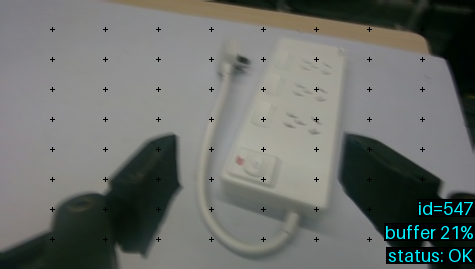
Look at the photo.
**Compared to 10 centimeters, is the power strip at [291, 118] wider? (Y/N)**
N.

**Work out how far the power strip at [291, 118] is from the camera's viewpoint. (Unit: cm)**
23.5 centimeters or so.

